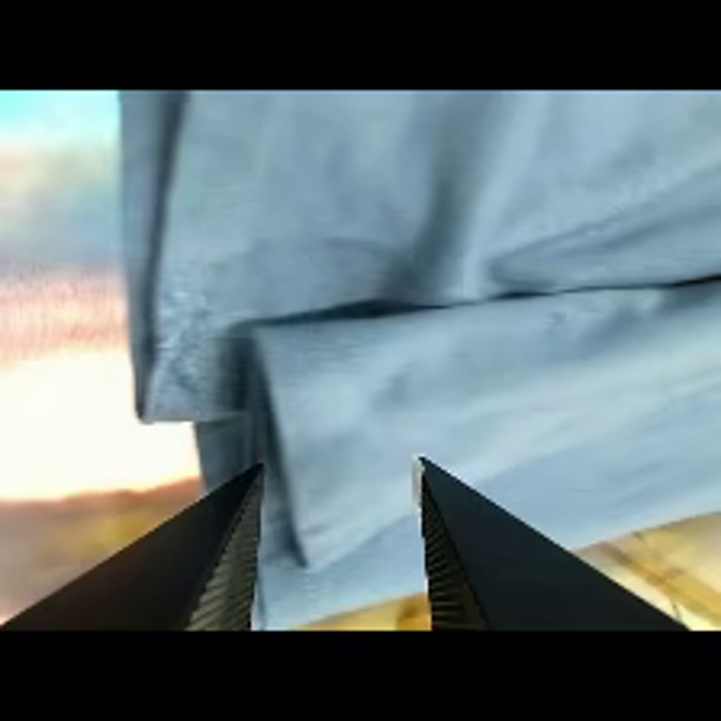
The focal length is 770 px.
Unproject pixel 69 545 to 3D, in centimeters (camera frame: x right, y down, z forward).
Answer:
(-7.3, 4.7, 21.1)

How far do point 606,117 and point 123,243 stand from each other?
11.3 centimetres

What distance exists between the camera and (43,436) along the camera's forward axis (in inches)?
7.53

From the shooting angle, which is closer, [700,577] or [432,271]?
[432,271]

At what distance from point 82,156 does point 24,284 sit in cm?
3.2

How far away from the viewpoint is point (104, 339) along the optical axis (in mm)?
182

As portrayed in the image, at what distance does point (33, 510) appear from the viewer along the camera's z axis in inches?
7.94

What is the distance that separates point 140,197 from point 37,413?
0.062 meters

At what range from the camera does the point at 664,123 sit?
7.18 inches

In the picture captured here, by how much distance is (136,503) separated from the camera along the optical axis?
209 mm

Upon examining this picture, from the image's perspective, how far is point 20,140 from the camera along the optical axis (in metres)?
0.155

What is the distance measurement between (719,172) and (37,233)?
164mm

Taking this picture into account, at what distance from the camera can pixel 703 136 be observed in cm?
18.7

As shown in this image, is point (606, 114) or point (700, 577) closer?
point (606, 114)

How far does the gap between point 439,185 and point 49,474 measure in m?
0.120

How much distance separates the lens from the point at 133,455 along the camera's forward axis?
201mm

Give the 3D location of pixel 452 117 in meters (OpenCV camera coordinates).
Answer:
(0.025, -0.055, 0.167)

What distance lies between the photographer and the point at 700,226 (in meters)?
0.201

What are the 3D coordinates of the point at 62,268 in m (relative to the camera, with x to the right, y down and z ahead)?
(-0.060, -0.023, 0.171)

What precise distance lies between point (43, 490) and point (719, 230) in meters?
0.189
